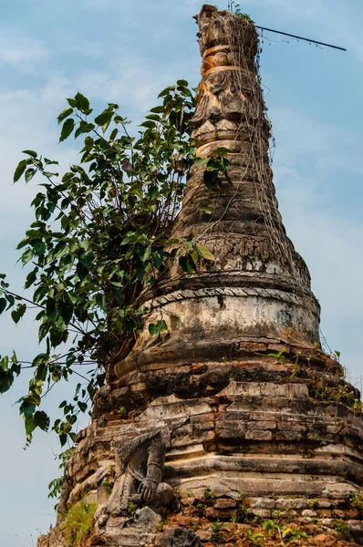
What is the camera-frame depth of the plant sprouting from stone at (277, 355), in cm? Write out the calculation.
Edge pixels: (267, 355), (284, 355)
Actual size parallel to the image plane ~ 15.1 cm
Size in pixels = 284 - 267 = 17 px
Focal length ~ 1890 px
Distance = focal length * actual size / size in pixels = 1890 * 15.1 / 17 = 1678.8 cm
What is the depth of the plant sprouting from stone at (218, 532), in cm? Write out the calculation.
Edge pixels: (218, 521), (217, 543)
Actual size parallel to the image plane ~ 16.3 cm
Size in pixels = sqrt((218 - 217)**2 + (543 - 521)**2) = 22 px
Distance = focal length * actual size / size in pixels = 1890 * 16.3 / 22 = 1400.3 cm
